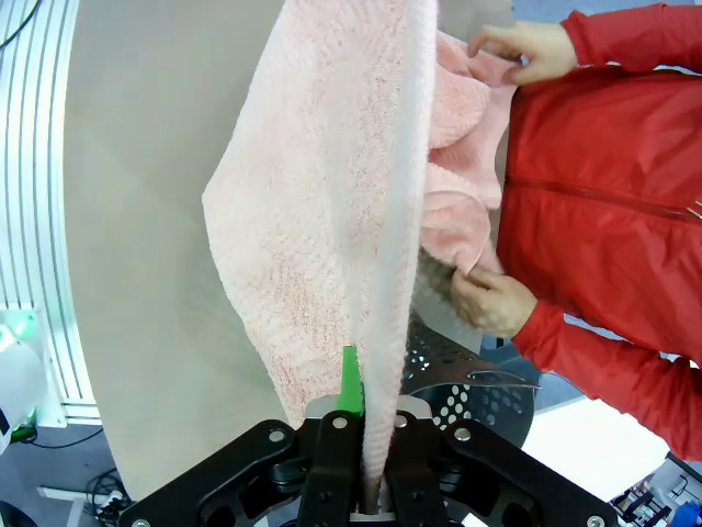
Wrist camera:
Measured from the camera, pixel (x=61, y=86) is 17.7 in away.
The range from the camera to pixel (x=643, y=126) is 13.3 in.
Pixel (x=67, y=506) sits 51.6 in from the camera.
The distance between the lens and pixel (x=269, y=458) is 3.5 in.
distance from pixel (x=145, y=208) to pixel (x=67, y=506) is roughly 74.2 in
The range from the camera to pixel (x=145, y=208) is 16.6 in.
